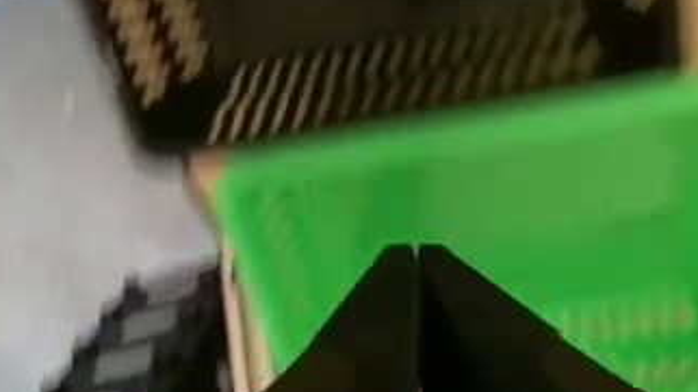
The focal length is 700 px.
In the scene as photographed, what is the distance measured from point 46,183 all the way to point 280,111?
1212 millimetres

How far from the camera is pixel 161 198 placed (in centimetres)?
128.9

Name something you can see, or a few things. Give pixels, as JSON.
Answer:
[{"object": "green basket", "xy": [530, 230]}]

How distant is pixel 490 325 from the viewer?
7.6 cm

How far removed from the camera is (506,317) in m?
0.08

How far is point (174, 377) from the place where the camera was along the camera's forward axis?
1.420ft

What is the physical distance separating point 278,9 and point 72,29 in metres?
1.03

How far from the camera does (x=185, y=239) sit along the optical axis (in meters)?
1.33

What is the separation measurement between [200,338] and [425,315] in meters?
0.39

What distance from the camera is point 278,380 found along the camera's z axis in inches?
2.54

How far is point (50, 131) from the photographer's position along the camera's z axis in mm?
1253

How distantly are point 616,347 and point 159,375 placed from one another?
28.8cm

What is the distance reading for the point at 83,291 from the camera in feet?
4.66

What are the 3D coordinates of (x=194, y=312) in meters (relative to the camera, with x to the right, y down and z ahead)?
(-0.106, 0.079, 0.481)

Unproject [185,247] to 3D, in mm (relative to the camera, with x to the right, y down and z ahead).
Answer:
(-311, 97, 1335)
